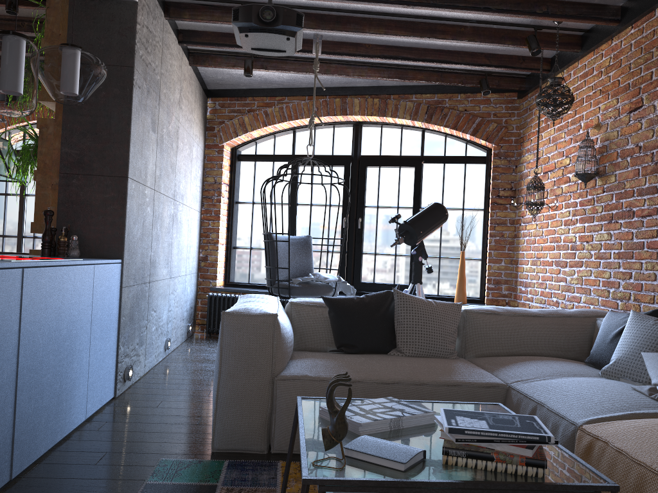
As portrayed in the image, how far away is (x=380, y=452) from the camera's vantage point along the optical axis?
144 centimetres

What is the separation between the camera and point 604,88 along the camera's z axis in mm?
4098

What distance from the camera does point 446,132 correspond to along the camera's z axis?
5977mm

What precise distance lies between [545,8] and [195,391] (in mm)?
3450

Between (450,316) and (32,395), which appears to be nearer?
(32,395)

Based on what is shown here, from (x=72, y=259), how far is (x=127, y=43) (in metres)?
1.42

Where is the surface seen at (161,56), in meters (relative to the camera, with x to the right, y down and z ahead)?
(-1.21, -1.40, 4.13)

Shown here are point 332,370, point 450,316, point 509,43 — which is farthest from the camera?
point 509,43

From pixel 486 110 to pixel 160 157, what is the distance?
3.26m

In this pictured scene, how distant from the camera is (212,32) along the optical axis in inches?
185

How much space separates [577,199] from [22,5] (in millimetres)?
4359

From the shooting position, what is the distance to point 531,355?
3394 mm

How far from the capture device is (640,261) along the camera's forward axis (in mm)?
3587

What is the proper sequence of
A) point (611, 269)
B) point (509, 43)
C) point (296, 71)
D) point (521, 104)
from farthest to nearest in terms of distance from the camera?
point (521, 104) → point (296, 71) → point (509, 43) → point (611, 269)

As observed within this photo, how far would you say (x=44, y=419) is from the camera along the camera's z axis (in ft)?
7.98

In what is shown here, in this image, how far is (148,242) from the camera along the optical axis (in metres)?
4.04

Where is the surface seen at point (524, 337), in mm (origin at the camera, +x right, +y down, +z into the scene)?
(1163, 518, 3386)

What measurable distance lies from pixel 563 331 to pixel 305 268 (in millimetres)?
2186

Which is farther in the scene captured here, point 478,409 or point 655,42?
point 655,42

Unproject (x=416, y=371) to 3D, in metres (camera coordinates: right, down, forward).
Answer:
(0.43, 0.59, 2.78)

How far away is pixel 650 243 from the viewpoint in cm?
349

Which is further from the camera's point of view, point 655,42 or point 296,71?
point 296,71

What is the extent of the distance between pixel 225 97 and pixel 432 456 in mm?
5524
